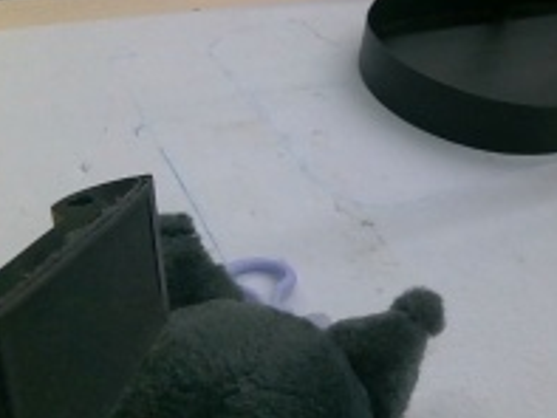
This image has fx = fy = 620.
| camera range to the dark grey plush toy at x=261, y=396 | 14.1 cm |
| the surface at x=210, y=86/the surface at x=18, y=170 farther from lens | The surface at x=210, y=86 |
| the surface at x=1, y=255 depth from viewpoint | 23.9 cm |
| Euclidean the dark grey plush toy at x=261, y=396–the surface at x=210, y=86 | 22.3 cm |
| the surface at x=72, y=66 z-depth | 33.8 cm |
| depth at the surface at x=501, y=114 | 28.5 cm |
